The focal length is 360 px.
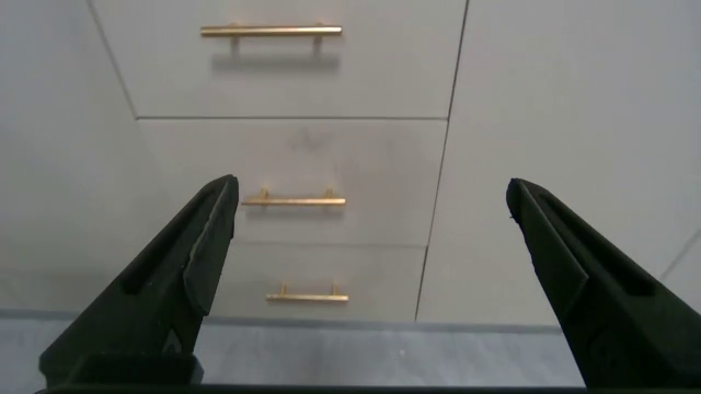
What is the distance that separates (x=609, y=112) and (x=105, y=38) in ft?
2.030

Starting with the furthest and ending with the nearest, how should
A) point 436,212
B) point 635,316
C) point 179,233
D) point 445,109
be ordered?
point 436,212, point 445,109, point 179,233, point 635,316

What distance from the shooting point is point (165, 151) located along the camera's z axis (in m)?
0.504

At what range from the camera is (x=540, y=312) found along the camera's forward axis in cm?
76.9

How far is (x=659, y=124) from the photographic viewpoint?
1.529 ft

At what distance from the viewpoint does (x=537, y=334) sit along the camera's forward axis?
77.0cm

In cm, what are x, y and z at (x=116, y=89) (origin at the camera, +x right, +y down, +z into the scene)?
(-29.0, -13.4, 44.3)

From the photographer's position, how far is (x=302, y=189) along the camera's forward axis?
545 mm

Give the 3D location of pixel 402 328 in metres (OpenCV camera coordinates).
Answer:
(0.121, 0.295, 0.787)

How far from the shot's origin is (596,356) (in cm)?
7.9

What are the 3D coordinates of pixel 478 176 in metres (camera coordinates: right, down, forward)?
(0.191, -0.028, 0.524)

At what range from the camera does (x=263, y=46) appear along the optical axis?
40.3 centimetres

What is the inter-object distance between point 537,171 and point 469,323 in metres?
0.427

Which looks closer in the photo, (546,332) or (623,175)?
(623,175)

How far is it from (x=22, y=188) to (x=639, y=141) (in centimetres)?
92.7

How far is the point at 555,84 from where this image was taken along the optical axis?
43.0 centimetres

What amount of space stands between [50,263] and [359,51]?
736mm

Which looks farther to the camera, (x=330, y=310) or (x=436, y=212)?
(x=330, y=310)

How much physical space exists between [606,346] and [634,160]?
562 millimetres

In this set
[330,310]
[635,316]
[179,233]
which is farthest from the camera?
[330,310]

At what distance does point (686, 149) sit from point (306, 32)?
21.33 inches

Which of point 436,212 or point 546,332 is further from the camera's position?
point 546,332

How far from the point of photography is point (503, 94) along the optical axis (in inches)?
17.32
